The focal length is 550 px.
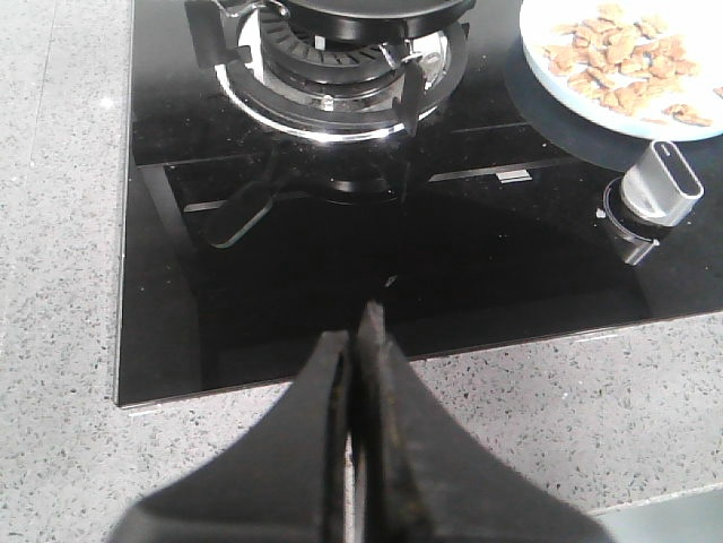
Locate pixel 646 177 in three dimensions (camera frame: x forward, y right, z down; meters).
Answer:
(0.328, 0.167, -0.041)

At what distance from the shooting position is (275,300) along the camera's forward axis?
308 mm

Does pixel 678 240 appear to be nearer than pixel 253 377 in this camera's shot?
No

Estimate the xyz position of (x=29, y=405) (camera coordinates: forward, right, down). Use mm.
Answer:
(273, -163, 78)

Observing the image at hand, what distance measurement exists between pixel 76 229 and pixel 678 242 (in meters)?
0.361

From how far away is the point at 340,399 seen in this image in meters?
0.088

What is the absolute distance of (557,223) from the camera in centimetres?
34.4

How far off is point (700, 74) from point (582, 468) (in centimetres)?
31.1

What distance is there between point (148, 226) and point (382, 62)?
0.182 meters

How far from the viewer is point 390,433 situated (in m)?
0.072

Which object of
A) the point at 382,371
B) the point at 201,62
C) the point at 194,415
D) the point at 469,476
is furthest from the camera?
the point at 201,62

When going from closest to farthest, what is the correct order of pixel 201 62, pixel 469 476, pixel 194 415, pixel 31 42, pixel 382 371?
pixel 469 476
pixel 382 371
pixel 194 415
pixel 201 62
pixel 31 42

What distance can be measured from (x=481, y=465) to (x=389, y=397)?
0.77 inches

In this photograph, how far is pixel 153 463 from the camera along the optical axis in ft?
0.855

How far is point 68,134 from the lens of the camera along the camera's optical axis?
1.210ft

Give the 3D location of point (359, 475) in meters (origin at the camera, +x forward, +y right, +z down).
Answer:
(0.092, 0.000, 0.038)

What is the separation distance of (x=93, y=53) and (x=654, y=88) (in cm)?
40.8

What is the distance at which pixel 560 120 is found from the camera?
39.4 centimetres

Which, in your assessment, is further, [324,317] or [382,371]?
[324,317]

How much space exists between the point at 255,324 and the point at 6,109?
24.2cm

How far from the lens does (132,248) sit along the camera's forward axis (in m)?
0.322

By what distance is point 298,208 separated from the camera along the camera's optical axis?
34.2 centimetres
